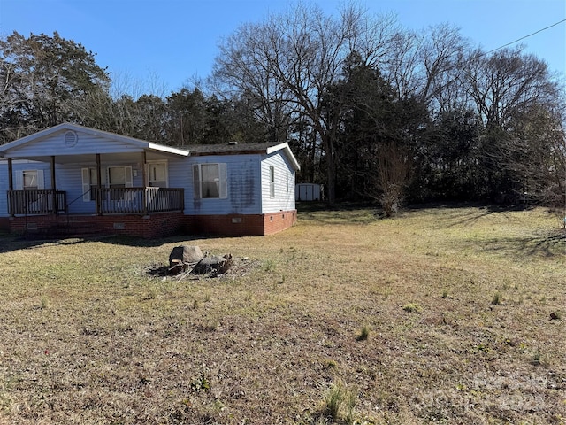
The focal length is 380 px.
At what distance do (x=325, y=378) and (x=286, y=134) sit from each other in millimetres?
27876

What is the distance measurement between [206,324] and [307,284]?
224 centimetres

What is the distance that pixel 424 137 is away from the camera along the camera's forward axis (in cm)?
2567

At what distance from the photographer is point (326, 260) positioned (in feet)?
26.8

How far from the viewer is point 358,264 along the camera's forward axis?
7789 mm

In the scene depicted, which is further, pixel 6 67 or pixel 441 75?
pixel 441 75

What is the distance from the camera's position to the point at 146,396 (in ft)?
9.07

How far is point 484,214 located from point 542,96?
15.9m

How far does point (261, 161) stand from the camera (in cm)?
1309

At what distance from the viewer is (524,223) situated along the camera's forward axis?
16.7 meters

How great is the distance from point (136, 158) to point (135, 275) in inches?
319

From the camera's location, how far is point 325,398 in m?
2.71

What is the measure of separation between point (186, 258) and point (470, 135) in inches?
984

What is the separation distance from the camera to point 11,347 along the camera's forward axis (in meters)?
3.61

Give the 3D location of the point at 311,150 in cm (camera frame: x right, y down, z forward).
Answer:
(256, -547, 3362)

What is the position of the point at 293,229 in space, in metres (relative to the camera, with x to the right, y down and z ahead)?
(0.42, 0.72, 15.77)

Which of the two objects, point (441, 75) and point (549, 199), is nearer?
point (549, 199)

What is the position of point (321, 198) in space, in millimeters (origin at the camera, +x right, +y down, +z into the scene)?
(3112, -1109, 30578)

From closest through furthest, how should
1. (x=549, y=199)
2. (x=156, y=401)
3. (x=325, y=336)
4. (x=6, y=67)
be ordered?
1. (x=156, y=401)
2. (x=325, y=336)
3. (x=549, y=199)
4. (x=6, y=67)

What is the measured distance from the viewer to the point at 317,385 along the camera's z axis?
2918mm

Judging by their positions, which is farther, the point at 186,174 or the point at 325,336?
the point at 186,174

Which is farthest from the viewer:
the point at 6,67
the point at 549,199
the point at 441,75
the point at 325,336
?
the point at 441,75

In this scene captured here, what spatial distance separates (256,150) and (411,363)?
1035cm
